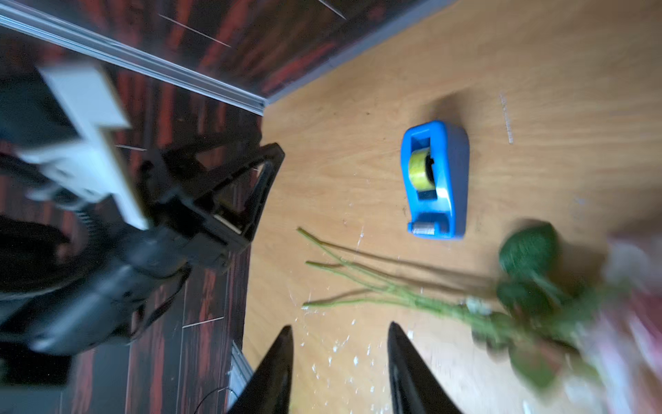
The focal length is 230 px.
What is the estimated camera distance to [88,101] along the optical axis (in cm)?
12.1

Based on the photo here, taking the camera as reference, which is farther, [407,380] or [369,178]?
[369,178]

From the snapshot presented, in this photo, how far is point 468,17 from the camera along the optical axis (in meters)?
0.260

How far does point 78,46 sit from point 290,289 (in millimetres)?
663

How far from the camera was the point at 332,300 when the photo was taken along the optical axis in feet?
1.332

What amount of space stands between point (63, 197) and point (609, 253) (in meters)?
0.386

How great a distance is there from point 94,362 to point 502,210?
0.899 meters

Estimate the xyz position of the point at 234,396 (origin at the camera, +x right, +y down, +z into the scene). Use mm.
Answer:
(-332, 585, 759)

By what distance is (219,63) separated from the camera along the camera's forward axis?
54.3 cm

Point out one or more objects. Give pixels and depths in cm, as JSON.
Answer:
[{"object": "yellowish tape", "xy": [423, 177], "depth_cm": 23.0}]

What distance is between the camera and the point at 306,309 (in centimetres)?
46.7

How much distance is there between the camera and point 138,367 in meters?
0.625

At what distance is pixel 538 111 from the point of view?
20.9 centimetres

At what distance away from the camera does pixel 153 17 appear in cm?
40.7

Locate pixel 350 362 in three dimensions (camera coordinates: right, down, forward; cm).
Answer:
(2.4, 23.1, 36.5)

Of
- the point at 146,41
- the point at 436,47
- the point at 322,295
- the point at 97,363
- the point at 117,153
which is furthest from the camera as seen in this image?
the point at 97,363

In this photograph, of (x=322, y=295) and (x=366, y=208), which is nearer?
(x=366, y=208)

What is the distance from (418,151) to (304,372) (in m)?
0.447
